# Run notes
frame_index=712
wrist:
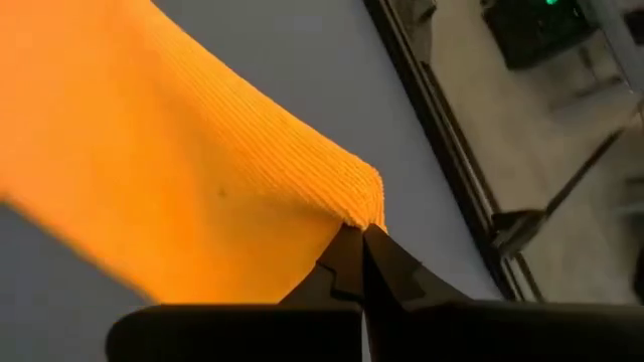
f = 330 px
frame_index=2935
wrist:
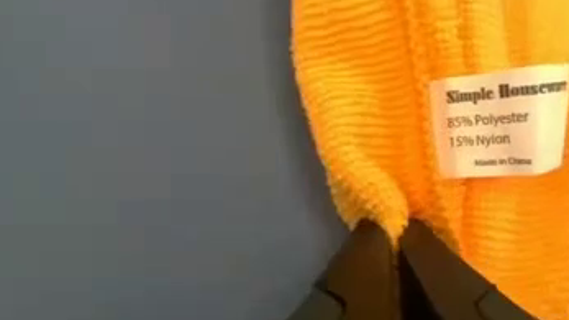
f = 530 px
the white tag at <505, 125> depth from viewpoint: 10.2 cm
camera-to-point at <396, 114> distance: 11.1 cm
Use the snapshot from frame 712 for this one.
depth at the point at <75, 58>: 20.0 cm
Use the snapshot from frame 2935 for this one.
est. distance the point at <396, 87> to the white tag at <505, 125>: 2.4 cm
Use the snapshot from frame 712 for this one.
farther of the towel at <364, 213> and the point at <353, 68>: the point at <353, 68>
